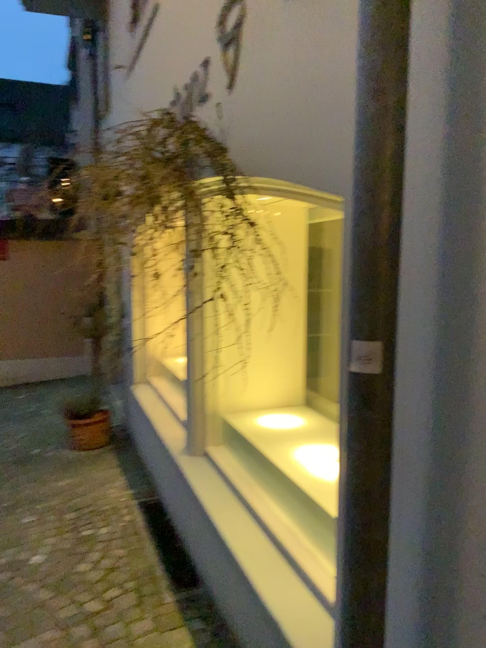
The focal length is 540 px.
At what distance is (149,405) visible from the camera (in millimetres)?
3609

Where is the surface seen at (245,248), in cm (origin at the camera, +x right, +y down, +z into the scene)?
(1, -26, 201)

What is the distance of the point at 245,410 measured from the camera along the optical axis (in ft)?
9.21

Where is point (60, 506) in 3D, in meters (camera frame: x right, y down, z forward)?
(-1.14, 1.19, 3.38)

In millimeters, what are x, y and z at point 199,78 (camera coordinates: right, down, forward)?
(-171, -969, 2180)

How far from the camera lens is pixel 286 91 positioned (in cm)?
148

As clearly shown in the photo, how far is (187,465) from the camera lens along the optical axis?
2.66 m

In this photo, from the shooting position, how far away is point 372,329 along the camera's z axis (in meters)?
0.84

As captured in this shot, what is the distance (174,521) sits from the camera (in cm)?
295

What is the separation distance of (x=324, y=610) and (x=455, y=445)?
84cm

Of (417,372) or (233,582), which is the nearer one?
(417,372)

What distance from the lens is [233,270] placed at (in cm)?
205

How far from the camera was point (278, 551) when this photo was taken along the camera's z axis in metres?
1.81

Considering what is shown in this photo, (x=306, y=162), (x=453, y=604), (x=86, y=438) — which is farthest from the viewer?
(x=86, y=438)

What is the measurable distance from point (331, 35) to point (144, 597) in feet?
7.39

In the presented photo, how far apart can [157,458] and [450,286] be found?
264 centimetres

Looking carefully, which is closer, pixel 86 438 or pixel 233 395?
pixel 233 395

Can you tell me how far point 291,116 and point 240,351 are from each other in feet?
4.84

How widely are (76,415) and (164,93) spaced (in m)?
2.90

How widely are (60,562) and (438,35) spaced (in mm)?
2756

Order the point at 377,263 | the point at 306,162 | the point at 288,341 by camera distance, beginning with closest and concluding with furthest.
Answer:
the point at 377,263 < the point at 306,162 < the point at 288,341

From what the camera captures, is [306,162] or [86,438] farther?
[86,438]

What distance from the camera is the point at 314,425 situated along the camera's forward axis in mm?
2443
